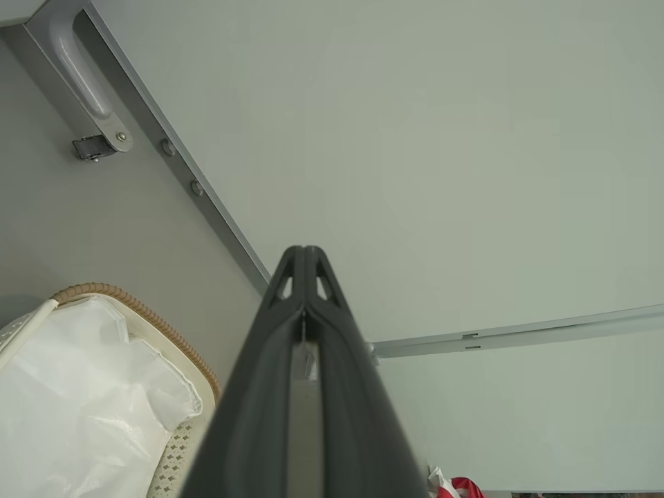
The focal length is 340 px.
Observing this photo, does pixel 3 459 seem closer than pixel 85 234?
Yes

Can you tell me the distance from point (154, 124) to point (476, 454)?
4.768 ft

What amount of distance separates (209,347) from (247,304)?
169mm

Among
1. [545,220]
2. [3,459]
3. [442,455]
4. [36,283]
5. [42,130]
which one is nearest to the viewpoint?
[3,459]

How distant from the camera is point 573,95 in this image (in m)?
0.495

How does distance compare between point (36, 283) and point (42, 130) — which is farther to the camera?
point (42, 130)

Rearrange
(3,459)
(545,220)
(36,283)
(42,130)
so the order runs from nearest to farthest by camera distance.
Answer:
(3,459) < (36,283) < (42,130) < (545,220)

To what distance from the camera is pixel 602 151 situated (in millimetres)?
540

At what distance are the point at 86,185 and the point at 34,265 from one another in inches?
6.09

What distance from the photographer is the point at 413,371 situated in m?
0.989

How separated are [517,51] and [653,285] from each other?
21.71 inches

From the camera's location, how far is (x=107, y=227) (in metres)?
0.515

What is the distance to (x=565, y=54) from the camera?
1.521ft

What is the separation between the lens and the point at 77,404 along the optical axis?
374 mm

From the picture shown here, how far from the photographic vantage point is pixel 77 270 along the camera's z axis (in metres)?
0.456

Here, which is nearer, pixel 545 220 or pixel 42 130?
pixel 42 130

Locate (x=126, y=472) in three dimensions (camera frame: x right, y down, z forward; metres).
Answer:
(-0.253, 0.278, 0.392)

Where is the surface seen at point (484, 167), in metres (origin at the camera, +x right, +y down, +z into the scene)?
(0.253, -0.137, 0.585)

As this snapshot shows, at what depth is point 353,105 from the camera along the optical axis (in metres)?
0.541

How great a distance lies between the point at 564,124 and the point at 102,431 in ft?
2.503

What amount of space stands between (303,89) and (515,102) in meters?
0.315

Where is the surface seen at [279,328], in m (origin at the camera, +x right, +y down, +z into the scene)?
(-0.012, 0.018, 0.075)

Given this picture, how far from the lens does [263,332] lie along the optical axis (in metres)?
0.074
